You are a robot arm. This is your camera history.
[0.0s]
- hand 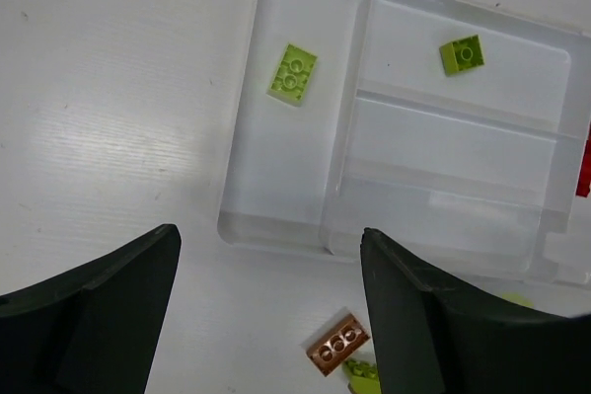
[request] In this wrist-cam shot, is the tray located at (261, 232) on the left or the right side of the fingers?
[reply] left
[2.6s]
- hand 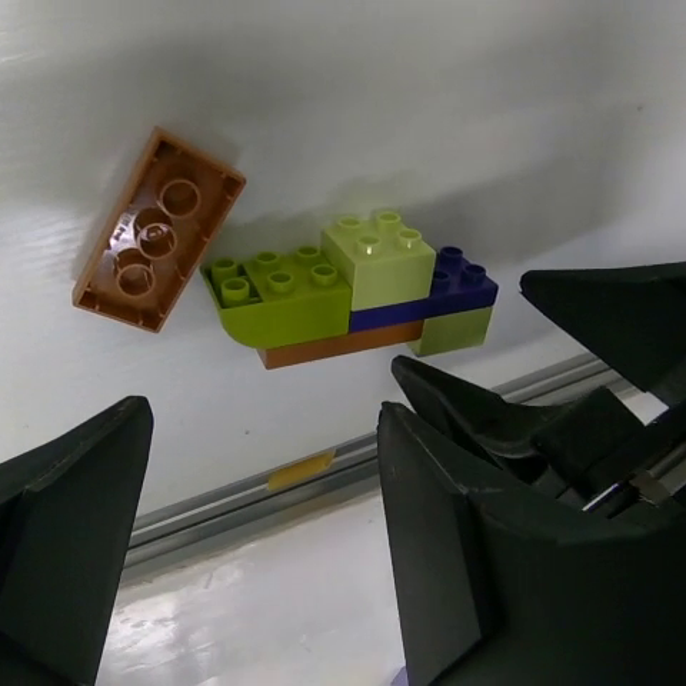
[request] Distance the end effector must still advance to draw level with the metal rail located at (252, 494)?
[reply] around 0.046 m
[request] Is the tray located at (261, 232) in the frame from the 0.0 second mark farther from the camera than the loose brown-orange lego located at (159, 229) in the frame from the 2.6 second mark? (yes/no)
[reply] yes
